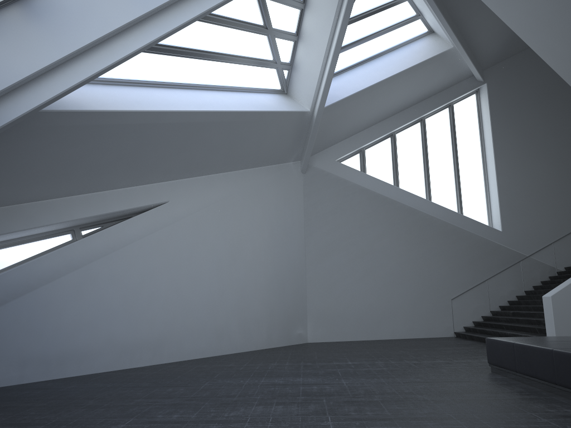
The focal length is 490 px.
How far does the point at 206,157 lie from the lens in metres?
12.4

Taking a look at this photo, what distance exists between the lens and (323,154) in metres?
17.1

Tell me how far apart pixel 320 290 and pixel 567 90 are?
44.3ft

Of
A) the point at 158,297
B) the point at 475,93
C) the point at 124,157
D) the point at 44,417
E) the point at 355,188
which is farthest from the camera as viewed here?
the point at 475,93

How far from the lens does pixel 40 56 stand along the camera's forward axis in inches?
291

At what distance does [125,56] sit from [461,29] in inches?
490

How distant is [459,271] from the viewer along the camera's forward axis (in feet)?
57.5

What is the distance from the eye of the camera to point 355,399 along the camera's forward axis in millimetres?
6269

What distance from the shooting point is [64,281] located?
29.7 ft

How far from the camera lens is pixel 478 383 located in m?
7.25

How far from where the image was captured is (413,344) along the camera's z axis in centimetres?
1419

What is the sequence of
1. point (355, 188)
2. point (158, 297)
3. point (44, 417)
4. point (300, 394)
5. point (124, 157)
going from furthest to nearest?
point (355, 188)
point (158, 297)
point (124, 157)
point (300, 394)
point (44, 417)

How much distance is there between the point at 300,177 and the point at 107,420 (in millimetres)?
11981

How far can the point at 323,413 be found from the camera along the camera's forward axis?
5.51m

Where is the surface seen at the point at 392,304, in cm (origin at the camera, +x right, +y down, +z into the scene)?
(362, 306, 1668)

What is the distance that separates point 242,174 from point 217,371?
20.9 feet

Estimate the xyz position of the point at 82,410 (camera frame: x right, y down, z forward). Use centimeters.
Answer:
(-244, 236, 595)

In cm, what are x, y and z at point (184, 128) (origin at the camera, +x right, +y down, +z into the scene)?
(-226, -191, 1103)

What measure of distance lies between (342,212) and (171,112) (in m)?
8.06

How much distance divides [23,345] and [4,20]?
16.9 ft

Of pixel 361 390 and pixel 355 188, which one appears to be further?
pixel 355 188

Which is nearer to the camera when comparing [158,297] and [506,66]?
[158,297]
